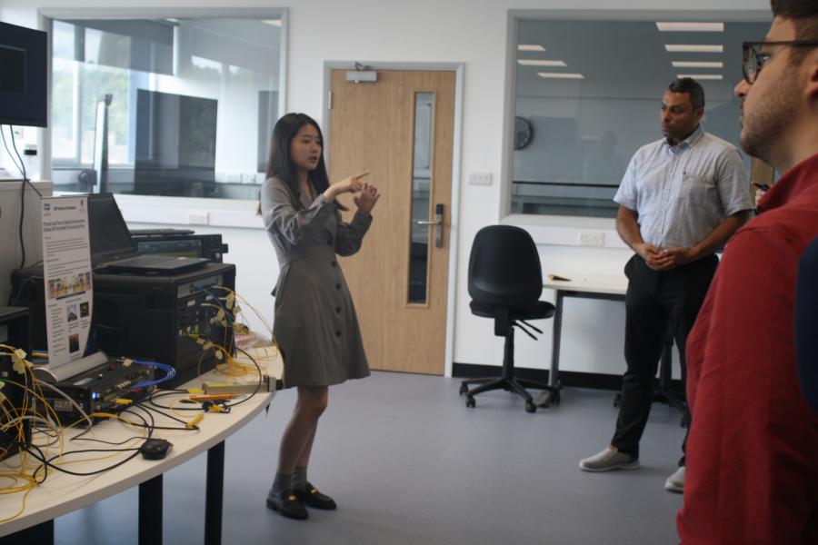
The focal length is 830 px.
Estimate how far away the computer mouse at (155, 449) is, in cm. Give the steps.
Edges: (139, 449), (171, 449)
Actual span ~ 6.5 cm
Apparent span = 171 - 139 = 32 px
Distance = focal length * actual span / apparent span = 830 * 6.5 / 32 = 168.6 cm
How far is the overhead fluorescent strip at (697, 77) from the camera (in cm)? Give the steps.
Edges: (677, 77), (723, 77)
Actual span ~ 29.8 cm
Apparent span = 723 - 677 = 46 px
Distance = focal length * actual span / apparent span = 830 * 29.8 / 46 = 537.7 cm
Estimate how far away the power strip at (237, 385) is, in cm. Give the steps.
Edges: (202, 390), (282, 382)
Actual span ~ 20.9 cm
Apparent span = sqrt((282 - 202)**2 + (390 - 382)**2) = 80 px
Distance = focal length * actual span / apparent span = 830 * 20.9 / 80 = 216.8 cm
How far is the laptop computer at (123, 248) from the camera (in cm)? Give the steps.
Edges: (90, 257), (208, 260)
Actual span ~ 33.2 cm
Apparent span = sqrt((208 - 90)**2 + (260 - 257)**2) = 118 px
Distance = focal length * actual span / apparent span = 830 * 33.2 / 118 = 233.5 cm
